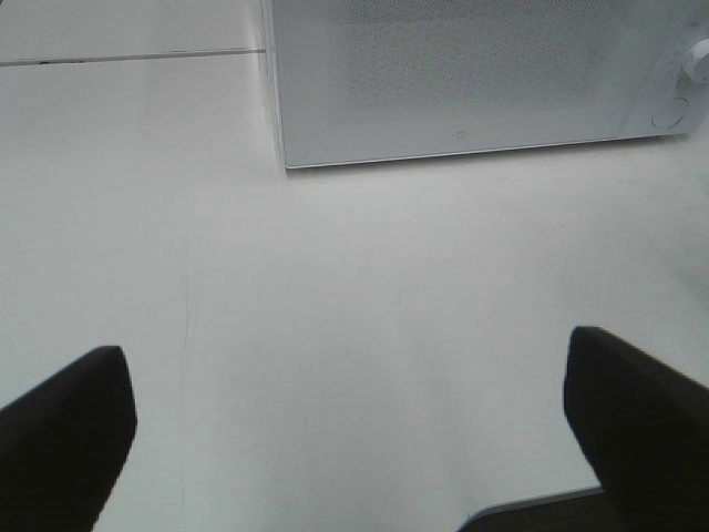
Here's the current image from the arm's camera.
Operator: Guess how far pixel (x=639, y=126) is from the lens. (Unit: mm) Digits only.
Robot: 593
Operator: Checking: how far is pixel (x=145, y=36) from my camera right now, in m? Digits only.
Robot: 0.724
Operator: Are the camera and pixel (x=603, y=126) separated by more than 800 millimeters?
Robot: no
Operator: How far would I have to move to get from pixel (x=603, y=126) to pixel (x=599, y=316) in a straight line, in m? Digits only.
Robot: 0.232
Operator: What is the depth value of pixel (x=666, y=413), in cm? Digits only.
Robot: 8.8
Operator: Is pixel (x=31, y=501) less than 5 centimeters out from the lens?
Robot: no
